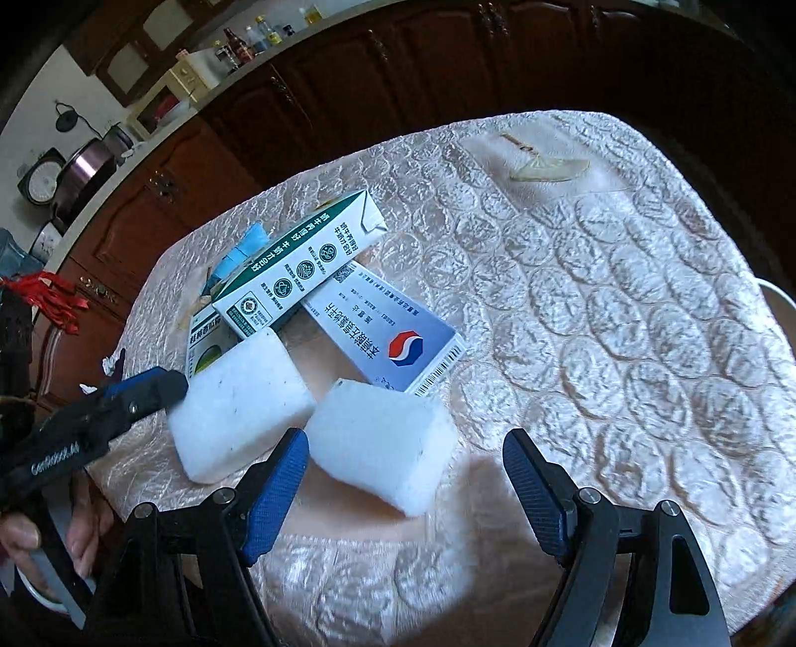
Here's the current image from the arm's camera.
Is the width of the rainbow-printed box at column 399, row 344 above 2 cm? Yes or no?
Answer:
Yes
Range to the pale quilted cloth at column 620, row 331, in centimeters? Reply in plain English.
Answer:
The pale quilted cloth at column 620, row 331 lies at roughly 12.5 cm from the camera.
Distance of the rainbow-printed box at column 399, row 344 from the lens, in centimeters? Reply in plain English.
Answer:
The distance between the lens and the rainbow-printed box at column 399, row 344 is 14.7 cm.
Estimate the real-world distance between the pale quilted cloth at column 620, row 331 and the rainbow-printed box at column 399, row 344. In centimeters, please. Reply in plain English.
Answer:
The real-world distance between the pale quilted cloth at column 620, row 331 and the rainbow-printed box at column 399, row 344 is approximately 11.2 cm.
